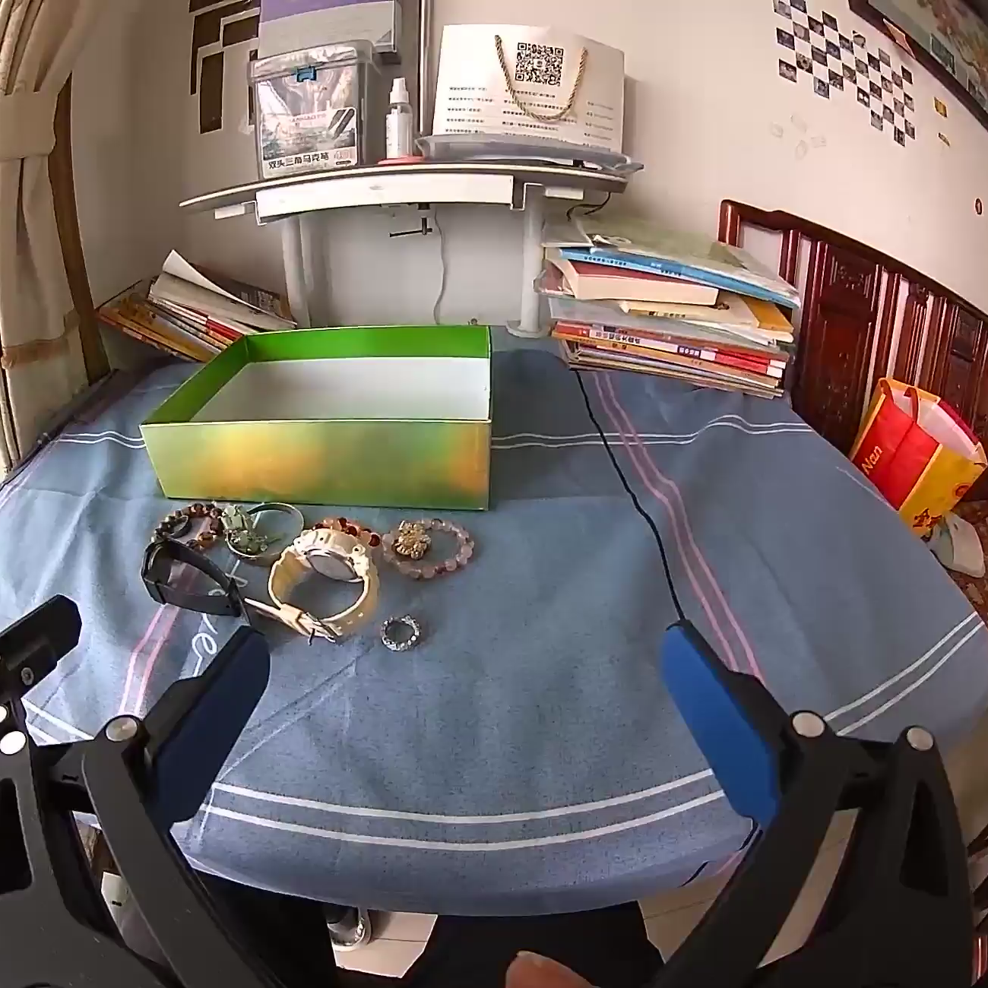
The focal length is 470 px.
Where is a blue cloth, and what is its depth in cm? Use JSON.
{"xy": [517, 763], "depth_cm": 19.4}
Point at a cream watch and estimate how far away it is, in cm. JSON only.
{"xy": [331, 553], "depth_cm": 25.9}
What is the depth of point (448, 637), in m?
0.253
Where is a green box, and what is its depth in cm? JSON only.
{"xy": [395, 399], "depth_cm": 47.1}
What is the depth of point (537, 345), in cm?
61.7
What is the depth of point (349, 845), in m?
0.157
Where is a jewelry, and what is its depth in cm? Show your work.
Pixel: (463, 553)
Edges: (383, 553), (473, 544)
Span in pixels = √((473 - 383)² + (553 - 544)²) = 90 px
True span ≈ 5.9 cm
Distance from the camera = focal length · true span / span in pixels = 470 · 5.9 / 90 = 30.8 cm
